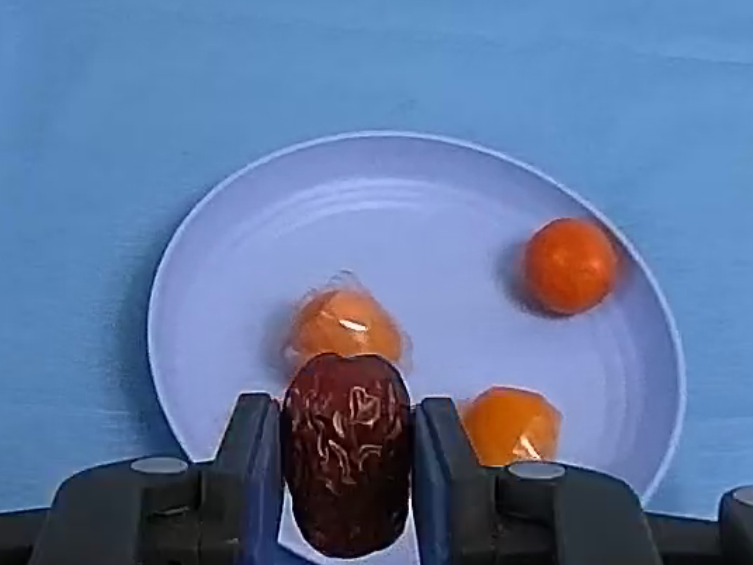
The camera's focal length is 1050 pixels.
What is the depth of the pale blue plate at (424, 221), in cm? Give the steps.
Physical span ≈ 20.5 cm
Opposite edges: (153, 283), (675, 329)
Span in the image = √((675 − 153)² + (329 − 283)²) = 524 px
Distance from the camera = focal length × physical span ÷ span in the image = 1050 × 20.5 ÷ 524 = 41.1 cm
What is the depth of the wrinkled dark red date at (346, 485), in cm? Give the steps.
Physical span ≈ 2.8 cm
Opposite edges: (346, 357), (346, 558)
Span in the image = 558 − 357 = 201 px
Distance from the camera = focal length × physical span ÷ span in the image = 1050 × 2.8 ÷ 201 = 14.6 cm
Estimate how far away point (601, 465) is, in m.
0.37
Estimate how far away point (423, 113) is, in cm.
50.3
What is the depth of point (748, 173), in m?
0.50
